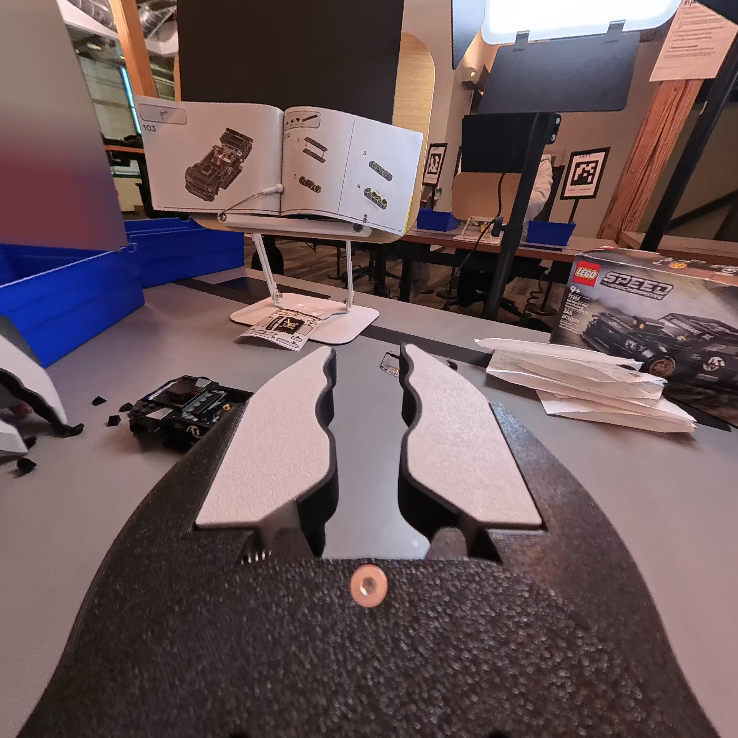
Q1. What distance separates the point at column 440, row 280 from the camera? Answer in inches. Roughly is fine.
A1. 138

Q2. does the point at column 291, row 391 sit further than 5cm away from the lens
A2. Yes.

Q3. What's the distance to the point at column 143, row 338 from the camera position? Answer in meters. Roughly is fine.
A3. 0.44

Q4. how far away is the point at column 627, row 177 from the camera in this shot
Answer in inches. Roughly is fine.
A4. 76

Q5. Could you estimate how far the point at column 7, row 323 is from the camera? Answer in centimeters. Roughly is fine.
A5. 27

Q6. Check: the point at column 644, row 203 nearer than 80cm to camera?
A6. No.

